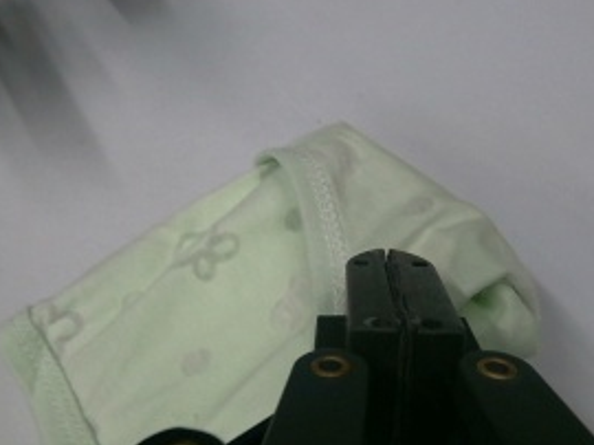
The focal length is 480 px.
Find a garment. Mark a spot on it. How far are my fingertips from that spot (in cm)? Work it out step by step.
Where the fingertips would meet: at (375, 281), depth: about 11.2 cm
Garment: at (159, 349), depth: about 13.2 cm
Forward = object depth - fingertip depth = 13.2 - 11.2 = 2.0 cm
Right of the fingertips: about -5.8 cm
Down from the fingertips: about 2.0 cm
Distance = sqrt(forward^2 + right^2 + down^2) = sqrt(2.0^2 + (-5.8)^2 + 2.0^2) = 6.5 cm
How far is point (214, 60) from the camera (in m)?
0.215
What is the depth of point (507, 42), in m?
0.198
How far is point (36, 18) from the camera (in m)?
0.252
